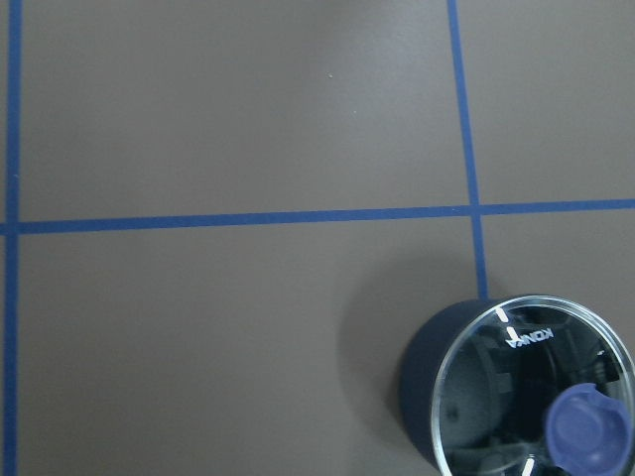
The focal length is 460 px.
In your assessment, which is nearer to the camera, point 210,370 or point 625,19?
point 210,370

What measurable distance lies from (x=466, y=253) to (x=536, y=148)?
131 millimetres

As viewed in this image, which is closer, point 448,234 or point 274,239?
point 274,239

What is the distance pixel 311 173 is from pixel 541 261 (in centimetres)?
24.0

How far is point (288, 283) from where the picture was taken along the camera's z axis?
0.401m

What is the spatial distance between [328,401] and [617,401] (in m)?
0.219

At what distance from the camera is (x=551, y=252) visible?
17.73 inches

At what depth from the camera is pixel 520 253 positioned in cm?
44.4

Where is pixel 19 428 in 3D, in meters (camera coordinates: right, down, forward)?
(-0.229, 0.145, 0.352)

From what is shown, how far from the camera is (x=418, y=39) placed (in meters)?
0.445

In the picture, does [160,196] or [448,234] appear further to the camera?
[448,234]

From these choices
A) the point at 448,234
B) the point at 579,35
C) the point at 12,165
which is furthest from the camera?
the point at 579,35

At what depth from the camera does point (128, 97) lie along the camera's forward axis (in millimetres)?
390

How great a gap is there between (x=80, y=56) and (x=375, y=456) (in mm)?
425

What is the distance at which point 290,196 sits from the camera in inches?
16.04

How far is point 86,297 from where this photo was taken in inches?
14.55

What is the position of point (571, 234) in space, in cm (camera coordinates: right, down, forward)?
(25.2, -0.5, 45.6)

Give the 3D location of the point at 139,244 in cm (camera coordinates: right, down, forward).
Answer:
(-14.7, 0.4, 38.1)

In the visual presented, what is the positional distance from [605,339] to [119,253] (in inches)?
15.33

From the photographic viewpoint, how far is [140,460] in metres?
0.365

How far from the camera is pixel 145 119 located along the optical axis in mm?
391

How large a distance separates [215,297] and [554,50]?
0.418 metres

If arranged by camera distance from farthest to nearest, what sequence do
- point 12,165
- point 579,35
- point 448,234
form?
point 579,35 → point 448,234 → point 12,165
